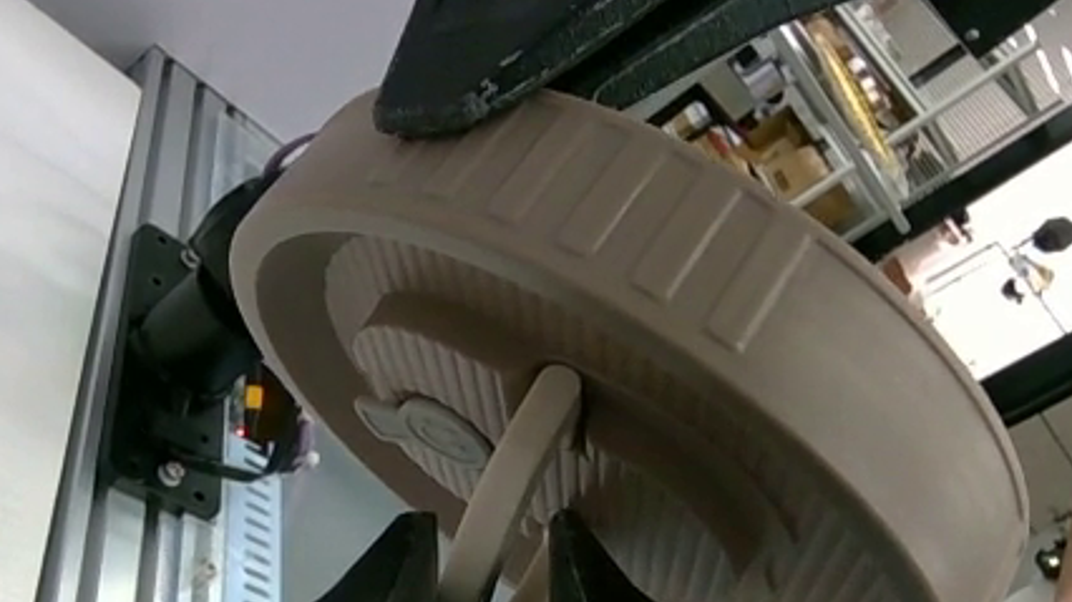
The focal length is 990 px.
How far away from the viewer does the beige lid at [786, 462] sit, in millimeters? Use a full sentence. In camera coordinates, the beige lid at [786, 462] has a depth of 95 millimeters.
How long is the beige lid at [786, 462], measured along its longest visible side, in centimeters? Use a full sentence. Along its longest axis, the beige lid at [786, 462] measures 9.3 centimeters.
